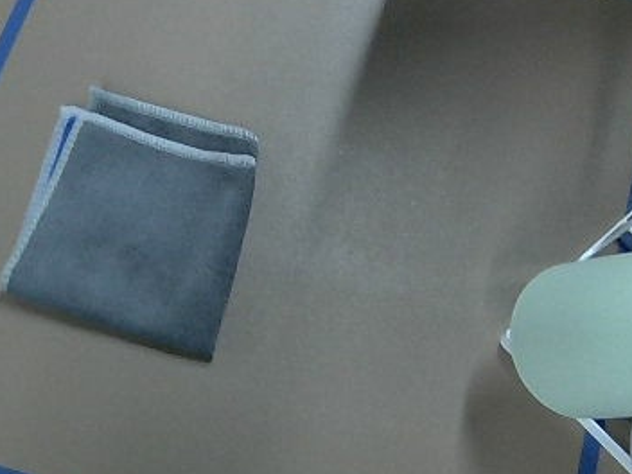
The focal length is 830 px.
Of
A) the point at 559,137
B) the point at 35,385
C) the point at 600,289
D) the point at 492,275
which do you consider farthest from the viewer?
the point at 559,137

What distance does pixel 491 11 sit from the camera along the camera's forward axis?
0.55m

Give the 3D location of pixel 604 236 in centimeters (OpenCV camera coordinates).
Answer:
(17.0, 0.0, 50.0)

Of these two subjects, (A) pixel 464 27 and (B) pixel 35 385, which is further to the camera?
(A) pixel 464 27

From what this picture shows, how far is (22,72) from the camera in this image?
51.4 cm

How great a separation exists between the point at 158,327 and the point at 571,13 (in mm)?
331

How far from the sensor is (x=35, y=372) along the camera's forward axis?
17.79 inches

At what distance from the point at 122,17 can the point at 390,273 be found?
0.773ft

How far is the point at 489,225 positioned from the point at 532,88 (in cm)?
9.7

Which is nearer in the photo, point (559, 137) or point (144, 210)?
point (144, 210)

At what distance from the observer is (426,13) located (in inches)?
21.43

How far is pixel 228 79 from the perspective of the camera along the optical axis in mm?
520

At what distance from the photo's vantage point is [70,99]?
0.51 metres

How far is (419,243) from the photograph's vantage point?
1.610 ft

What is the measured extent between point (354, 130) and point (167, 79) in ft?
0.39

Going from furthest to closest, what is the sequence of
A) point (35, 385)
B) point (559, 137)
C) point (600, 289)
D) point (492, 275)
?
point (559, 137)
point (492, 275)
point (35, 385)
point (600, 289)

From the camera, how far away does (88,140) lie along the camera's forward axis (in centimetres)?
49.7

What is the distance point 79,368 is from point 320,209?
0.545 ft

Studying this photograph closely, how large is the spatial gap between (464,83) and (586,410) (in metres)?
0.23

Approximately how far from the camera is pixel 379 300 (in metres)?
0.48

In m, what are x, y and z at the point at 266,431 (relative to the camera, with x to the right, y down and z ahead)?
(-0.027, 0.107, 0.448)

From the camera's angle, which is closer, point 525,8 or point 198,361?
point 198,361

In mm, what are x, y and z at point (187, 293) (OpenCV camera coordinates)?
(-72, 32, 462)
